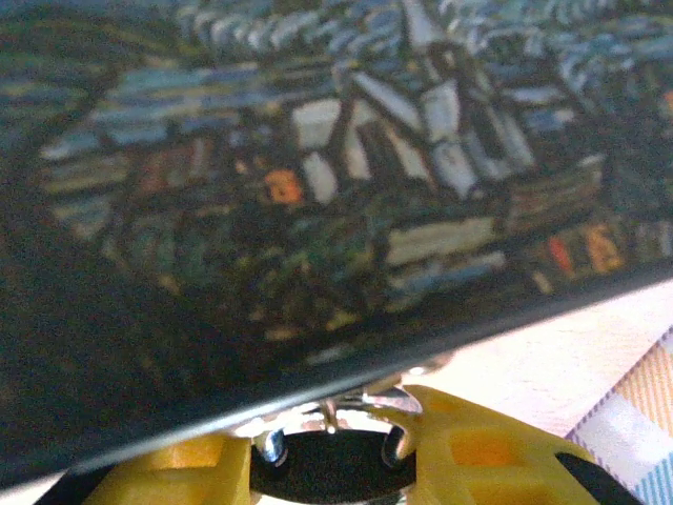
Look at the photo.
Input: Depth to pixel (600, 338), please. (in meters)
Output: Around 0.430 m.
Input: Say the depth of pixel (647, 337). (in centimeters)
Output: Around 48.5 cm.
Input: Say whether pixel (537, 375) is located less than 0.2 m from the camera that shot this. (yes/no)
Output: No.
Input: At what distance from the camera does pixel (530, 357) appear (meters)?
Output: Around 0.387 m.
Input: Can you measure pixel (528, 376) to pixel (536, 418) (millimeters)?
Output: Around 112 mm.
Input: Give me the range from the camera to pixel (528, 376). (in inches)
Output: Around 16.0 in.
